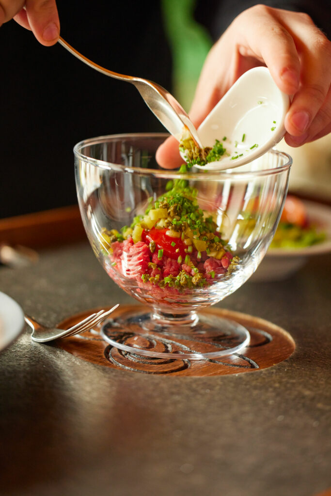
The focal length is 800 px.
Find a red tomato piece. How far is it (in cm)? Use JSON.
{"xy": [166, 242], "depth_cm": 40.2}
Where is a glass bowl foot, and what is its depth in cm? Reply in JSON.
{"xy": [174, 335], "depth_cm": 43.4}
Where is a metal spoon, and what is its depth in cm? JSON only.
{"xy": [149, 98], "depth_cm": 43.7}
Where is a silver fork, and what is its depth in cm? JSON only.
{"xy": [61, 333], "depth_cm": 41.5}
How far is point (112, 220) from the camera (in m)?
0.432
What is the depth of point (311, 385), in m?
0.385
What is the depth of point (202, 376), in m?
0.391
